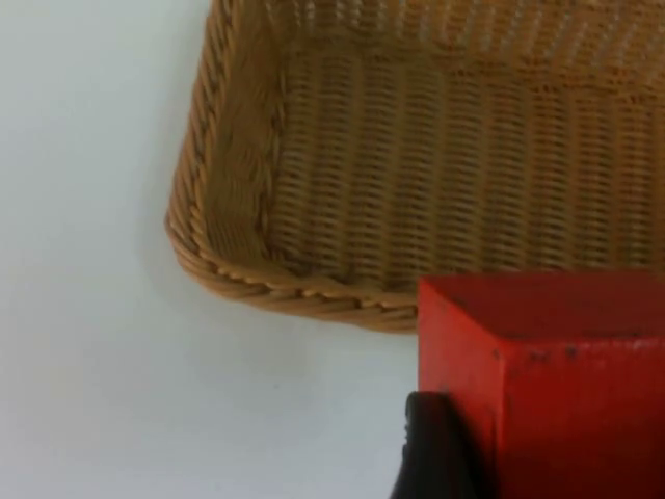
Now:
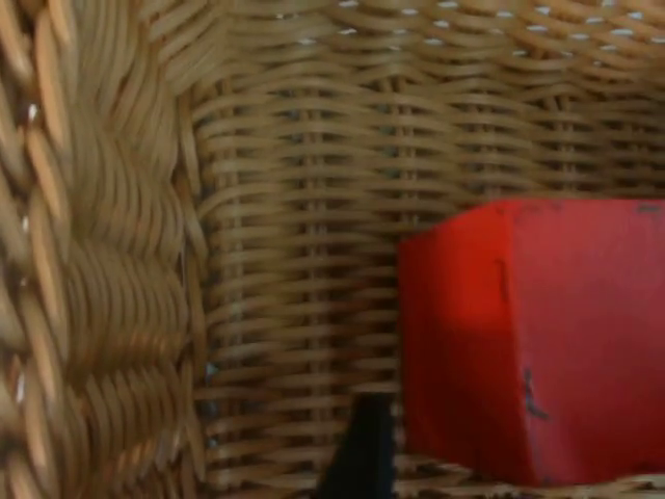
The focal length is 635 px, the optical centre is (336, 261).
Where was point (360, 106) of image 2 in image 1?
[361, 67]
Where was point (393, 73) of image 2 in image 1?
[378, 55]
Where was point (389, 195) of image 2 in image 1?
[370, 105]
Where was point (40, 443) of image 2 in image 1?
[219, 111]
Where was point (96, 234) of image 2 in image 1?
[243, 69]
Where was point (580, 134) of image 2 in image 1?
[471, 89]
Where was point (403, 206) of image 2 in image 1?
[376, 109]
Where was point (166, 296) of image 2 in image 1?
[265, 121]
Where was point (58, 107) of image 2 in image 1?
[238, 24]
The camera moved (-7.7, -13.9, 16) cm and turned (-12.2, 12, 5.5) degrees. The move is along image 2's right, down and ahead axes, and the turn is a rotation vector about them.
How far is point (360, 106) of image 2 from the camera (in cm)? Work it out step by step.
Match in image 1: (361, 67)
Lens distortion: small
Corrected for the turn = (361, 67) rotated by (12.2, -12, -5.5) degrees = (194, -94)
Parallax in y = -94 − 106 = -200 px
Pixels from centre = -94 − 261 = -355 px
Depth = (focal length × move down − pixels from centre × move ahead) ÷ parallax = (635 × (-13.9) − (-355) × 16) ÷ (-200) = (-8826.5 − (-5680)) ÷ (-200) = -3146.5 ÷ (-200) = 15.7 cm
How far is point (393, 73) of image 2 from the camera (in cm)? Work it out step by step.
Match in image 1: (378, 55)
Lens distortion: small
Corrected for the turn = (378, 55) rotated by (12.2, -12, -5.5) degrees = (212, -109)
Parallax in y = -109 − 73 = -182 px
Pixels from centre = -109 − 261 = -370 px
Depth = (focal length × move down − pixels from centre × move ahead) ÷ parallax = (635 × (-13.9) − (-370) × 16) ÷ (-182) = (-8826.5 − (-5920)) ÷ (-182) = -2906.5 ÷ (-182) = 16.0 cm
